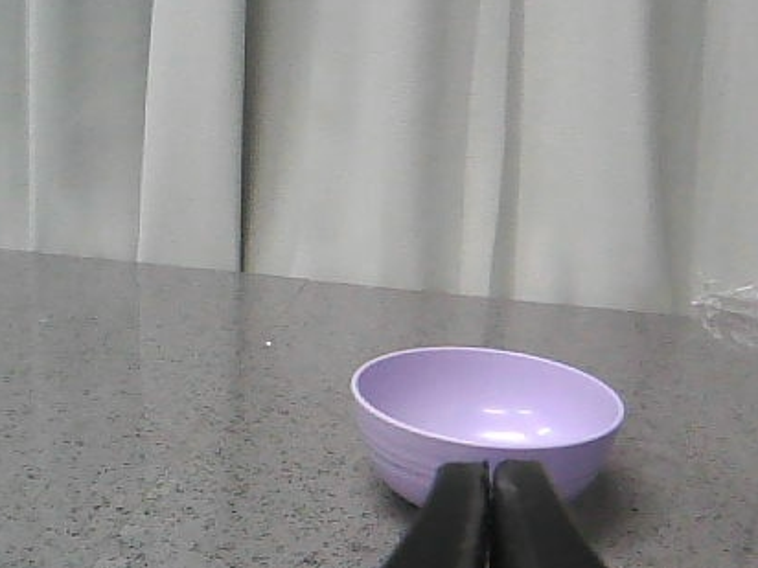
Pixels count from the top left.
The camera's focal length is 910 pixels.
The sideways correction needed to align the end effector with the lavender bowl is 3 cm left.
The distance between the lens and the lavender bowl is 49 cm.
